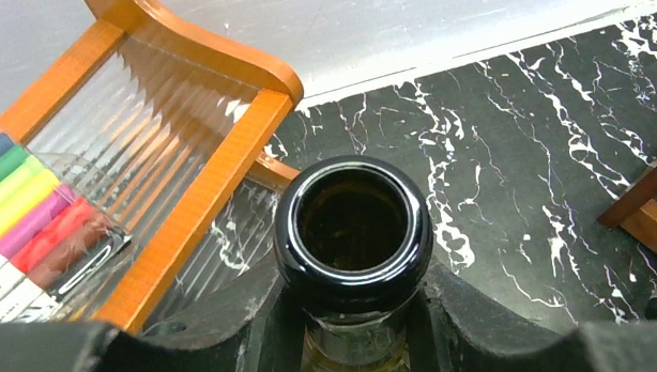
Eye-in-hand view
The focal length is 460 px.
Q1. Find the real distance, not the image one, between pixel (93,283) and pixel (620,26).
(A) 30.0 cm
(B) 104.8 cm
(C) 16.1 cm
(D) 56.1 cm
A1. (D)

Q2. How far back from the lens is pixel (222,110)?
(A) 28.3 cm
(B) 48.9 cm
A2. (A)

Q3. In the actual world, pixel (387,50) is how far from pixel (222,110)?
(A) 36.5 cm
(B) 24.0 cm
A3. (B)

Q4. Is the gap between the camera and pixel (577,60) smaller than 76 cm?
(A) No
(B) Yes
A4. (B)

Q5. Out of pixel (387,50) and pixel (89,138), which is closer in?
(A) pixel (89,138)
(B) pixel (387,50)
A5. (A)

Q6. Compute the norm of the vector from pixel (118,1) to pixel (577,60).
(A) 10.6 cm
(B) 43.6 cm
(C) 88.3 cm
(D) 21.5 cm
A6. (B)

Q7. How do pixel (620,26) and pixel (93,283) compare, which is closer to the camera?
(A) pixel (93,283)
(B) pixel (620,26)
A7. (A)

